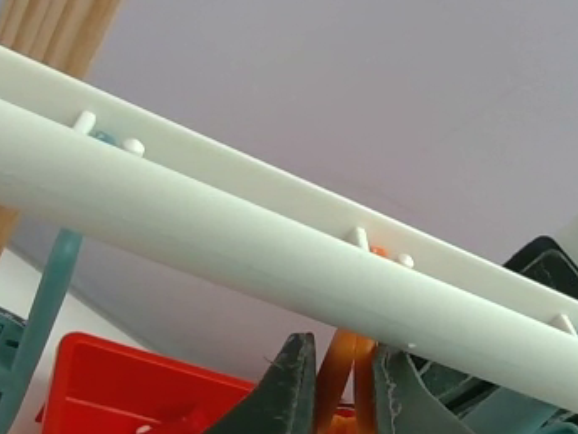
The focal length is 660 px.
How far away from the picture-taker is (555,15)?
0.58 metres

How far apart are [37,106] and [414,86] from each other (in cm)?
56.3

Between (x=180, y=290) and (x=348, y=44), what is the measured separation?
352 millimetres

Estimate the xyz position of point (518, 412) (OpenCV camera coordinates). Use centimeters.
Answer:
(5.7, 4.9, 15.7)

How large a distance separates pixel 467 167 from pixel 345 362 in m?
0.56

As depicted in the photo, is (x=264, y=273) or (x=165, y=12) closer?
(x=264, y=273)

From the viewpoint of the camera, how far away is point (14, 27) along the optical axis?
33.4 cm

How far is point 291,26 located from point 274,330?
0.35 meters

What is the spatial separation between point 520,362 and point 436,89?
54.0 cm

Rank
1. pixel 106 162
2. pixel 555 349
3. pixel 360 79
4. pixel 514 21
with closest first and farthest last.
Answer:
pixel 106 162 < pixel 555 349 < pixel 514 21 < pixel 360 79

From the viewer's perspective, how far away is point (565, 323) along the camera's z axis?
13.4 cm

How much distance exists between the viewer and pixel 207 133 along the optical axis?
2.342ft

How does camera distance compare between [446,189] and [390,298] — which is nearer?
[390,298]

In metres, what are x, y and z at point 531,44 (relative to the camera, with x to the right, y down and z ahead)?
(0.222, -0.157, 0.596)

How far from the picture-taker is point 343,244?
0.371 feet

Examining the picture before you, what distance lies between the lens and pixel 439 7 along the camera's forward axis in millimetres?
606

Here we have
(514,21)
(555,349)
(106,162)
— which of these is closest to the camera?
(106,162)

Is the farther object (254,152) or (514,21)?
(254,152)

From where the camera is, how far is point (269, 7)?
2.125 ft

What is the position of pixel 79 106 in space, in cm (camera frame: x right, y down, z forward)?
(-3.4, -1.8, 11.1)

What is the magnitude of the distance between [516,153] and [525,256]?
43.5 cm

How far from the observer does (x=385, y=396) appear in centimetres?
10.3

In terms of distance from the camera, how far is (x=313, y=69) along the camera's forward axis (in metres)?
0.66
